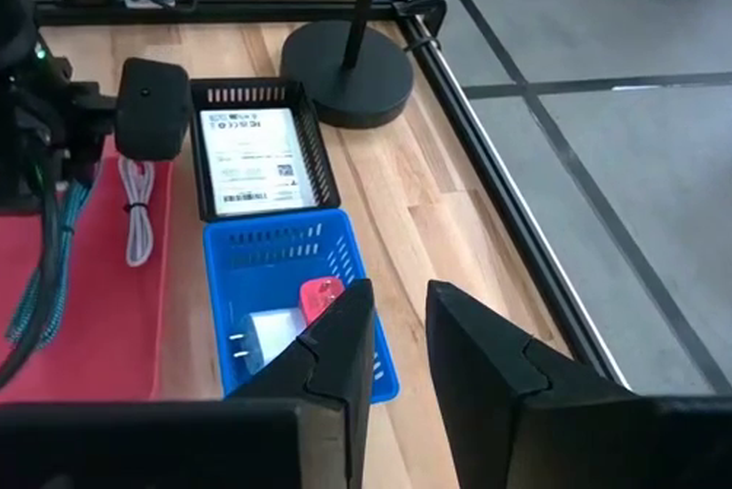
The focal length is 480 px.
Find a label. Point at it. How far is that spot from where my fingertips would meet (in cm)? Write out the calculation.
Where the fingertips would meet: pixel (409, 304), depth ≈ 10.9 cm
Label: pixel (260, 180), depth ≈ 40.3 cm
Ahead = object depth - fingertip depth = 40.3 - 10.9 = 29.4 cm
Right of the fingertips ≈ -9.7 cm
Down from the fingertips ≈ -5.5 cm
Straight-line distance = √(ahead² + right² + down²) = √(29.4² + (-9.7)² + (-5.5)²) = 31.4 cm
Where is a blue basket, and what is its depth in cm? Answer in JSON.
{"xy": [270, 253], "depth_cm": 39.7}
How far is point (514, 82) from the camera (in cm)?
200.2
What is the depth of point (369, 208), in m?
0.466
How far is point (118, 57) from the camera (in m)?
0.491
